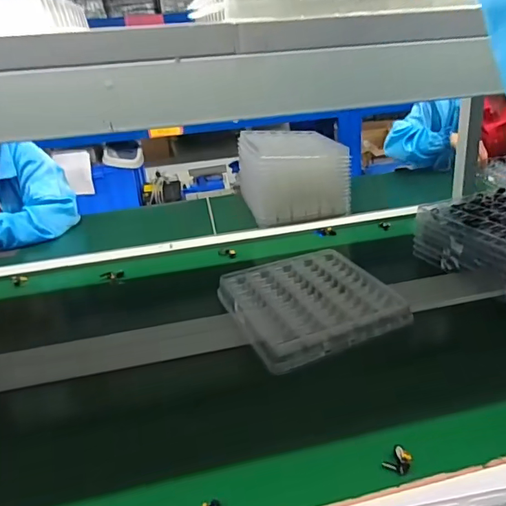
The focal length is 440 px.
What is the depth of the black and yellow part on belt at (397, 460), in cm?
51.5
